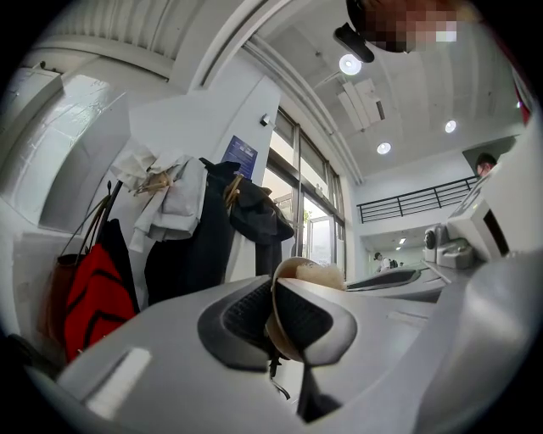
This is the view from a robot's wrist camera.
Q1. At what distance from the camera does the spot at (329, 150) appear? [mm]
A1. roughly 3770 millimetres

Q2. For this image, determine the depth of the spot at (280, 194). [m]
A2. roughly 2.275 metres

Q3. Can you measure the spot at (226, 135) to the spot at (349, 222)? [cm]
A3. roughly 423.3 centimetres

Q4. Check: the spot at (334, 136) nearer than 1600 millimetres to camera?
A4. no

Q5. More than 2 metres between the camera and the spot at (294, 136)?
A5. yes

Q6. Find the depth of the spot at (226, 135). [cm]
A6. roughly 103.5 centimetres

